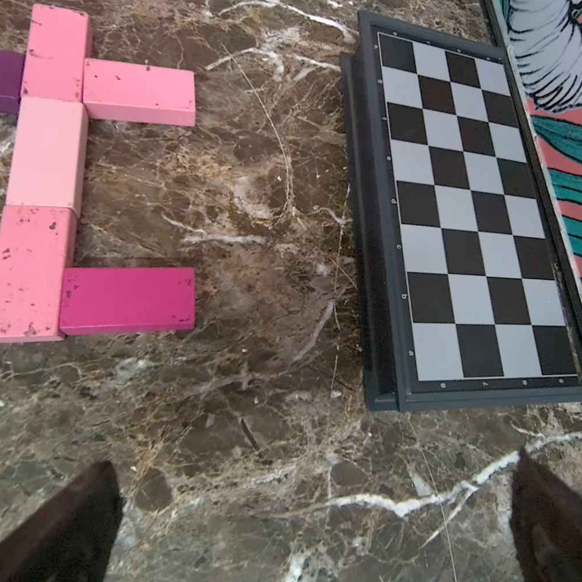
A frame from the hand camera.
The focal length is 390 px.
Operator: How long is the black-and-white checkered board at column 489, row 330 at its longest point? Round it.
Robot: 22 centimetres
Operator: Set the gripper width for the magenta block at column 114, row 301: how wide is it? Round it.
Robot: 3 centimetres
Operator: Camera-to-black-and-white checkered board at column 489, row 330 range? Round it.
Robot: 23 centimetres
